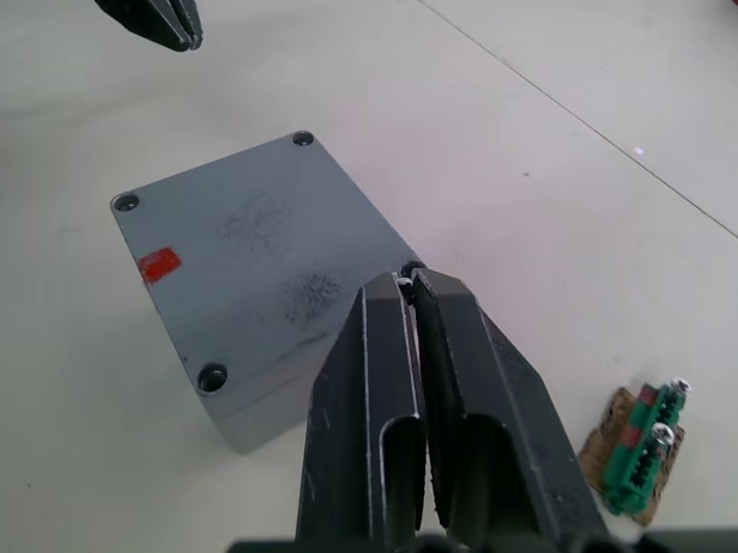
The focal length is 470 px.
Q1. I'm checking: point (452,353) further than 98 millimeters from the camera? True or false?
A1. false

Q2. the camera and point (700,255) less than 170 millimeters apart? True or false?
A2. false

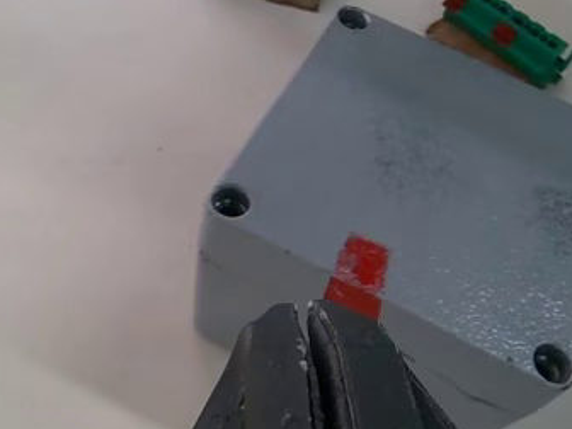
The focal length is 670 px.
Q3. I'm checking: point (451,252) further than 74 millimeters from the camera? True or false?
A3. true

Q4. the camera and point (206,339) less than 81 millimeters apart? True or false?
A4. false

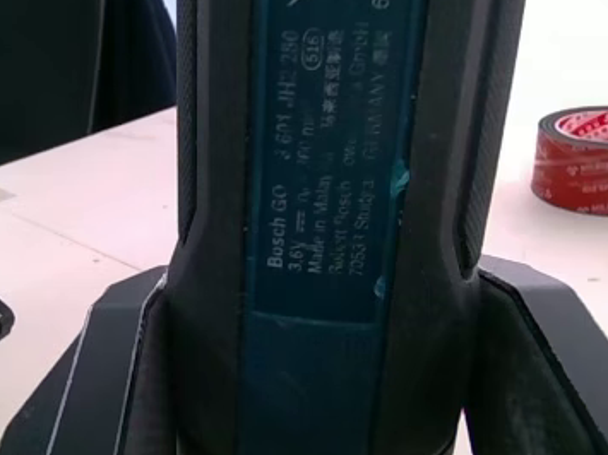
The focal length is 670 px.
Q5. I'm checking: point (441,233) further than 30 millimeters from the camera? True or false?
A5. true

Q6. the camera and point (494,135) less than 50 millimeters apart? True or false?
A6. false

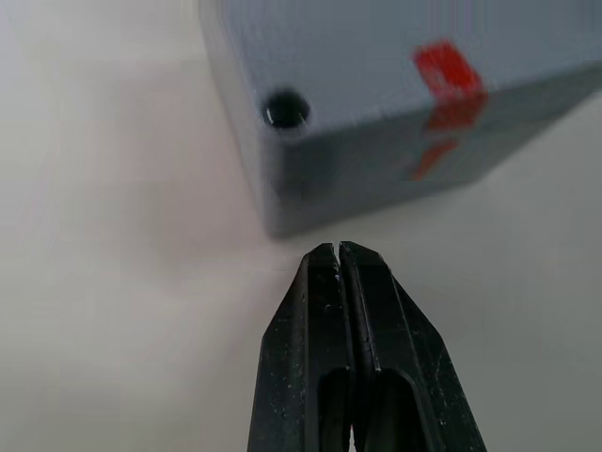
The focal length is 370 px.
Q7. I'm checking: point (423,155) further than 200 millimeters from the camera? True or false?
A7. false

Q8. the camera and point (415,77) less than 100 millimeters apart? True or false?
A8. true

